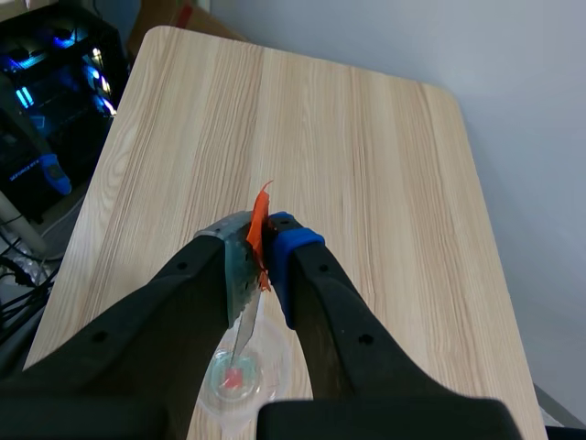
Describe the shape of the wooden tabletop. Rectangular with rounded corners
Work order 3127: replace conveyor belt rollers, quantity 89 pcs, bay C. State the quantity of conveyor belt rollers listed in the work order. The work order lists 89 pcs of conveyor belt rollers.
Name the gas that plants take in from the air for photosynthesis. Carbon dioxide
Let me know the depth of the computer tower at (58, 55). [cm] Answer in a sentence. The computer tower at (58, 55) lies at roughly 90.1 cm from the camera.
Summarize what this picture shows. A black two-fingered gripper with grey and blue wrapping on its tips holds an orange item above a light wood-grain table, with a clear round container below and a lit-up computer off to the left.
